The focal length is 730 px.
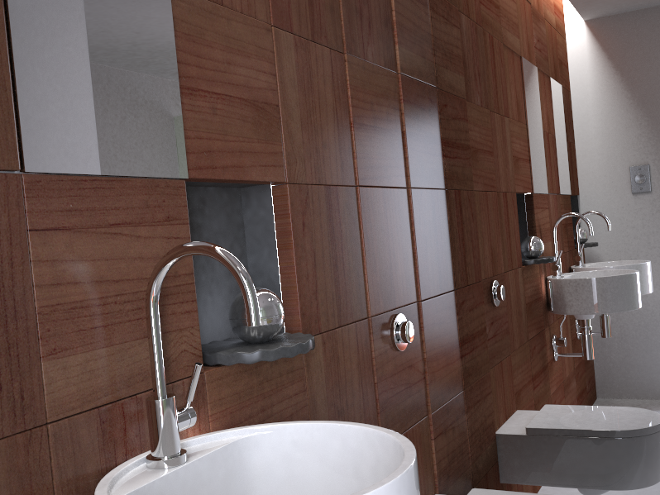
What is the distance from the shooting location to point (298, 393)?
146 centimetres

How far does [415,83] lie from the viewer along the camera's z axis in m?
2.13

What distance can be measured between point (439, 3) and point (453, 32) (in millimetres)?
104

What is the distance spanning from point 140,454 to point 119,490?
12 cm

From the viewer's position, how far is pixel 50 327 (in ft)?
3.11

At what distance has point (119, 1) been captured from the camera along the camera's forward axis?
1095 mm

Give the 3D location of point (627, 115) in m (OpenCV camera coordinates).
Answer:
(0.83, -0.37, 2.03)

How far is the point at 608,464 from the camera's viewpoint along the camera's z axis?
6.91ft

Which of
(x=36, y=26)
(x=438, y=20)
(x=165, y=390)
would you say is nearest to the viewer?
(x=36, y=26)

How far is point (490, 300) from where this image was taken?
2245 millimetres

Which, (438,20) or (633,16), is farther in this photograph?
(438,20)

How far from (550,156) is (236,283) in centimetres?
110

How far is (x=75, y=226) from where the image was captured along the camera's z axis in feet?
3.27

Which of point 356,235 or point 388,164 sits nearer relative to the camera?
point 356,235

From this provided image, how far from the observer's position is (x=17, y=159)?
92cm

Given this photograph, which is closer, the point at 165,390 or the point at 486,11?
the point at 165,390

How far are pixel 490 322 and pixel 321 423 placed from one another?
1216mm

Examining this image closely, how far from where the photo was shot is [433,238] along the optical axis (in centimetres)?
216

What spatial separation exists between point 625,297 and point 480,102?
2.34 feet

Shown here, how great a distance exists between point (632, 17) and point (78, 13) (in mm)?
1572

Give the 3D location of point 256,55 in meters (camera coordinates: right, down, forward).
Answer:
(-0.14, -0.37, 1.42)

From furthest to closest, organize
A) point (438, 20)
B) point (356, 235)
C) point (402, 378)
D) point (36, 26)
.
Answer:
point (438, 20)
point (402, 378)
point (356, 235)
point (36, 26)

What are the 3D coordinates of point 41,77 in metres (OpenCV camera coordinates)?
(-0.37, -0.22, 0.96)
